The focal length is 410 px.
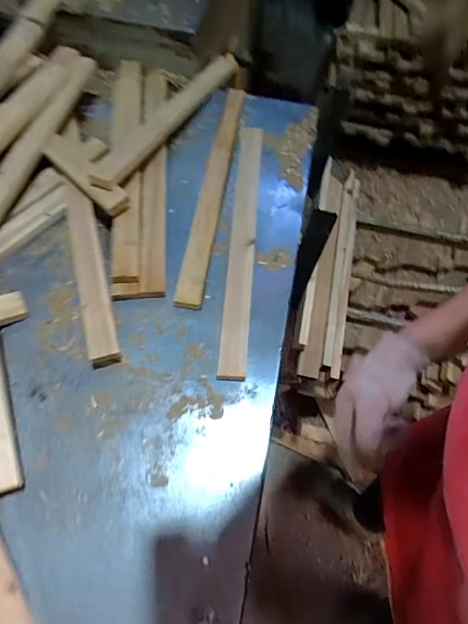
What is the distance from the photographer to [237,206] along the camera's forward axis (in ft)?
2.352

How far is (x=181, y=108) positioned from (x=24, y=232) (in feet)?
1.264

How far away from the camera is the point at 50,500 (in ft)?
1.658

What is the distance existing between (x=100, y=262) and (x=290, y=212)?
339 mm

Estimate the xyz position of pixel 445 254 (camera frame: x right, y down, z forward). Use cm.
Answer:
(59.8, -16.3, 117.3)

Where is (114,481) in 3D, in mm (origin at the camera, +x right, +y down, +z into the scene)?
(-151, 214, 524)

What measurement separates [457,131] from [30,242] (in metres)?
1.502

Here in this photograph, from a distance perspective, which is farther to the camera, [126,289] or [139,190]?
[139,190]

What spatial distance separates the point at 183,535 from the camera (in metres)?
0.511

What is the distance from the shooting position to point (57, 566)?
0.479m

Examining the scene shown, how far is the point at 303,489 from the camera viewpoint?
1.219m

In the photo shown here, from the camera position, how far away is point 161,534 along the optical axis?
1.672 feet

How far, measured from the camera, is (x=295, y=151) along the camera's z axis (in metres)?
0.789

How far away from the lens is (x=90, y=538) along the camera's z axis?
49.6 cm

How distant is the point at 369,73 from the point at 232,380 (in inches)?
47.83

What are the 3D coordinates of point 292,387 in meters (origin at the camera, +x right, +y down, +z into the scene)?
(0.156, 0.202, 1.110)

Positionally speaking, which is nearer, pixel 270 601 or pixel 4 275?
pixel 4 275

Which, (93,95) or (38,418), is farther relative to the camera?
(93,95)

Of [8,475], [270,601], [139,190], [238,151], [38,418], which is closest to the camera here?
[8,475]

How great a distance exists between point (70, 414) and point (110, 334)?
4.61 inches

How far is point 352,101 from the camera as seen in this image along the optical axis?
1.361 metres

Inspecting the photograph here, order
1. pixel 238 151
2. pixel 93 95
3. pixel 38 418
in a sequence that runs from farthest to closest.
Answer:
pixel 93 95, pixel 238 151, pixel 38 418

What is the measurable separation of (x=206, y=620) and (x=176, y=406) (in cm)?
24.2
